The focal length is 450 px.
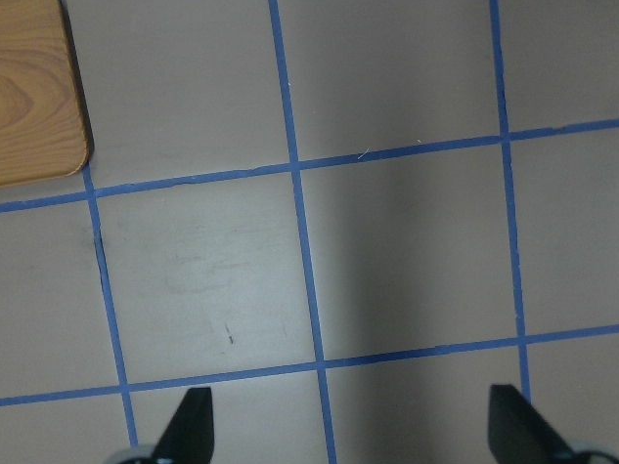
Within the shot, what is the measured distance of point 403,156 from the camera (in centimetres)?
51.7

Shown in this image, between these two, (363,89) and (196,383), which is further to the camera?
(196,383)

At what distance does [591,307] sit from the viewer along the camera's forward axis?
1.732ft

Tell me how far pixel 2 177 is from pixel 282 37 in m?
0.36

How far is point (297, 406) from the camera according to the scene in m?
0.55

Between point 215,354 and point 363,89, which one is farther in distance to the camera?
point 215,354

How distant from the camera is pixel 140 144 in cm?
52.4

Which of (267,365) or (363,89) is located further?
(267,365)

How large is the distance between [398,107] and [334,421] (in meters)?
0.38

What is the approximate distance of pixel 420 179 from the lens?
1.702ft

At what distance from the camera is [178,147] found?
0.52m

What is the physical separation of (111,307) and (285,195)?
248mm

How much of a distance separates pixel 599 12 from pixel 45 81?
627 millimetres

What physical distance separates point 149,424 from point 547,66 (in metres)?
0.63

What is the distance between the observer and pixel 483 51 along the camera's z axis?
0.50 metres

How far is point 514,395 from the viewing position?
13.5 centimetres

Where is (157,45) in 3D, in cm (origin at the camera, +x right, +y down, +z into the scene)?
(-17.1, -21.1, 51.2)

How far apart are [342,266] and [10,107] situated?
1.395 ft

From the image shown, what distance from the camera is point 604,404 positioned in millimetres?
540

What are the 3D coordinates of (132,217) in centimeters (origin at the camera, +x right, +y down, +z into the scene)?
(-20.8, -1.7, 53.3)

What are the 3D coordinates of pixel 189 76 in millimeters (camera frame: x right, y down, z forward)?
(-137, -177, 515)
